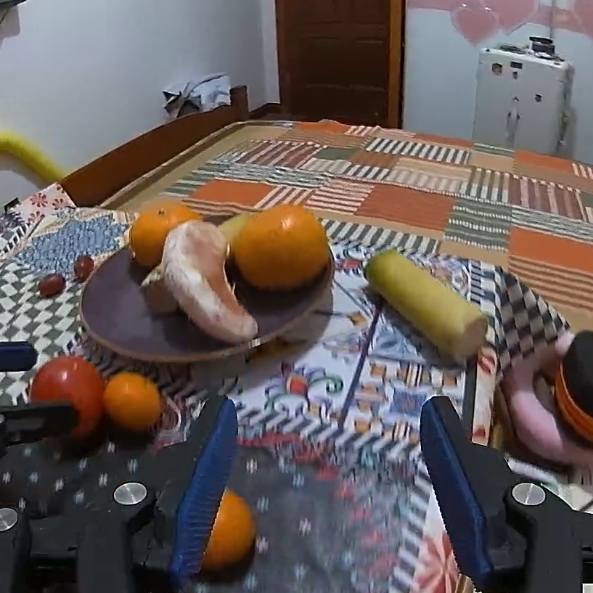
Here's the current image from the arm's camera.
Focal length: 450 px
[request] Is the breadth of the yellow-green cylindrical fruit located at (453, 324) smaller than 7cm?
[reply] yes
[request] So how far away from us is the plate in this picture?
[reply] 30.4cm
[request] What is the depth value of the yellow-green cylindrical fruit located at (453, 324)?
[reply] 26.5cm
